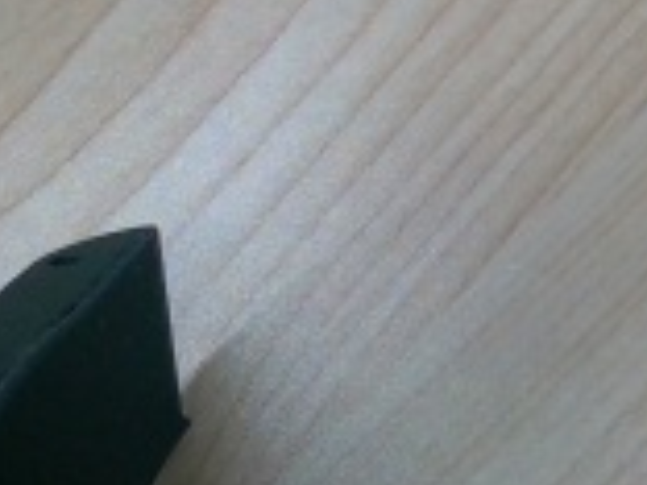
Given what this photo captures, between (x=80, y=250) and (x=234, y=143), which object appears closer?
(x=80, y=250)

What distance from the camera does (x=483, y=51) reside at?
12.6 centimetres

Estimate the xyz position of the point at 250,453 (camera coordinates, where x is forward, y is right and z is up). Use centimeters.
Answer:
(10.4, -0.8, -2.4)

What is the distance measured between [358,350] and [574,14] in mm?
59

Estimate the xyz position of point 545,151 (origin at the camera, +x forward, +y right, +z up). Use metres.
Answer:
(0.117, 0.030, 0.012)

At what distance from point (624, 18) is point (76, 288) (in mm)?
86

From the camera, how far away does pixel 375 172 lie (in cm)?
11.9

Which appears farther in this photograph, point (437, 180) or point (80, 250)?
point (437, 180)

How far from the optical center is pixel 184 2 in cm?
13.7

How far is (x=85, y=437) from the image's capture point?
7.7 centimetres

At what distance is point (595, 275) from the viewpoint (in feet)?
0.354

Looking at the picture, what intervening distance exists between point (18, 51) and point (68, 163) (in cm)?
2.2

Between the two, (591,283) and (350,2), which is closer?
(591,283)

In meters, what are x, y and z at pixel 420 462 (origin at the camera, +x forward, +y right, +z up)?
(0.101, 0.011, -0.025)

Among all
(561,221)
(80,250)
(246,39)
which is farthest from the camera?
(246,39)

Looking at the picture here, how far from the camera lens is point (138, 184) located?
0.123 meters

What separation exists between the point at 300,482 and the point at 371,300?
2.3 centimetres

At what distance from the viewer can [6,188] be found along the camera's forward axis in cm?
12.5

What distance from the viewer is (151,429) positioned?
3.49 inches

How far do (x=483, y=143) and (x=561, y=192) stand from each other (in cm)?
1.3

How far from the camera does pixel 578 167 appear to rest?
115 mm

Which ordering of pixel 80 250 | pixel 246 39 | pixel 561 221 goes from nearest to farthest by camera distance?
pixel 80 250
pixel 561 221
pixel 246 39
